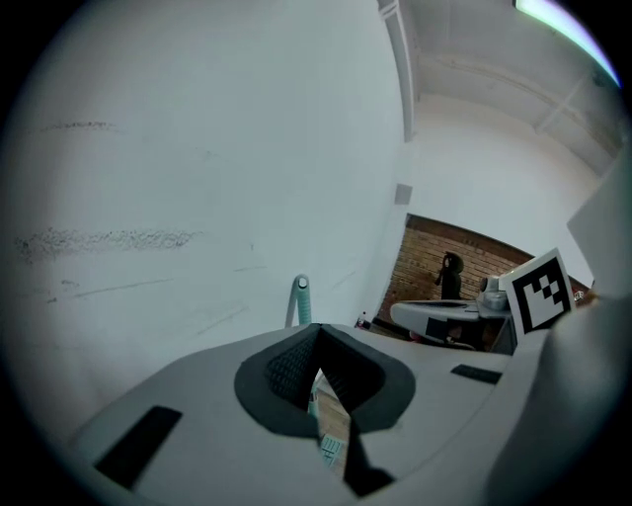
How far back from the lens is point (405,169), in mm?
1254

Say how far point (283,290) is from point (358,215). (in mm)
353

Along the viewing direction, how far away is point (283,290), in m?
0.239

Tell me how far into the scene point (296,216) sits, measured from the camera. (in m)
0.213

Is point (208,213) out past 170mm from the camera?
No.

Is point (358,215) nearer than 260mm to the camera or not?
No.

